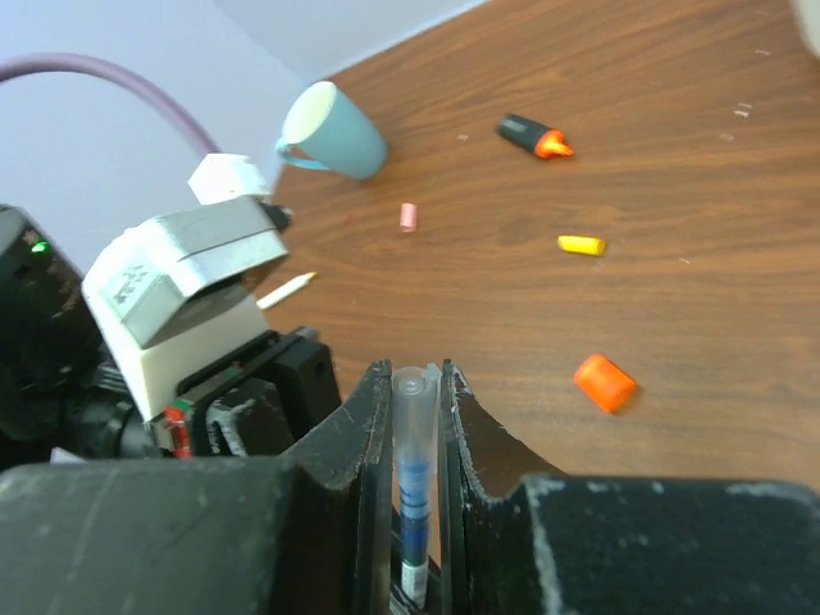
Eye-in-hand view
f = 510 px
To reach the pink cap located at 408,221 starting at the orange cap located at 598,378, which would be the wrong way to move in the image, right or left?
right
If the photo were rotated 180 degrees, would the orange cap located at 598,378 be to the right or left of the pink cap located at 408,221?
left
